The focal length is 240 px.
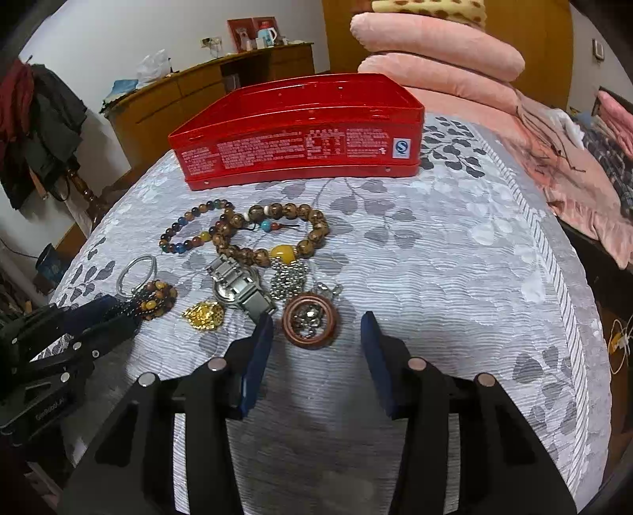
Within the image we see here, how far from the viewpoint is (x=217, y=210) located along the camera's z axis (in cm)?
20.5

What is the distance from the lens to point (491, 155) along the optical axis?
0.232 meters

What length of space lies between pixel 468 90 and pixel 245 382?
3.182ft

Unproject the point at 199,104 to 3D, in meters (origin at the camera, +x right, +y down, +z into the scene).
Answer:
(-0.817, -1.077, 1.289)

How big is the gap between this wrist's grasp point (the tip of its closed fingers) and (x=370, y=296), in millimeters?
33

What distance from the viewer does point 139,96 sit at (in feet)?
2.911

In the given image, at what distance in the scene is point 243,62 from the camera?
60.35 inches

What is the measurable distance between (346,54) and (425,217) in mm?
4017

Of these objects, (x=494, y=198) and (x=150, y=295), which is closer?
(x=150, y=295)

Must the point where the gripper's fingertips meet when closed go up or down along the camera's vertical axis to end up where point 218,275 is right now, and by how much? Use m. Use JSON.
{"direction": "up", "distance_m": 0.028}

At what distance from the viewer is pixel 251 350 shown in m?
0.086

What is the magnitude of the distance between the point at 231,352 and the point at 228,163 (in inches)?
7.26

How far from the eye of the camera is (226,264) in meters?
0.136

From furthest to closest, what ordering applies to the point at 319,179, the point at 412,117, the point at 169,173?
the point at 169,173 > the point at 319,179 > the point at 412,117

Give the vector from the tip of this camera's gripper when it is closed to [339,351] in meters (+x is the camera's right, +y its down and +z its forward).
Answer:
(0.010, 0.010, -0.012)

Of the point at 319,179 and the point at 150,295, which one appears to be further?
the point at 319,179

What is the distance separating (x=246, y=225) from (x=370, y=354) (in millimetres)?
137

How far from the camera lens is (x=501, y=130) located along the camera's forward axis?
47.5cm

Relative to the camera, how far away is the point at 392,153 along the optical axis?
19.0cm

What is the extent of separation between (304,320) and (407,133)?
0.167m

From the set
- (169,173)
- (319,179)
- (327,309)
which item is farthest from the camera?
(169,173)

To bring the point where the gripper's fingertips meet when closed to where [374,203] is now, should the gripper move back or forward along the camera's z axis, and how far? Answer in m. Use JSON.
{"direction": "forward", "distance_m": 0.058}

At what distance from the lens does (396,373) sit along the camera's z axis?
7.3cm

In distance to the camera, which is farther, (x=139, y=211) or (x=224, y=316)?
(x=139, y=211)

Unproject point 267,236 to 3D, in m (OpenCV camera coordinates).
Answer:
(-0.037, -0.017, 0.177)

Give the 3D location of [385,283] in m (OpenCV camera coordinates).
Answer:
(0.040, 0.014, 0.139)

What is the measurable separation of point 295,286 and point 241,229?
7.7 centimetres
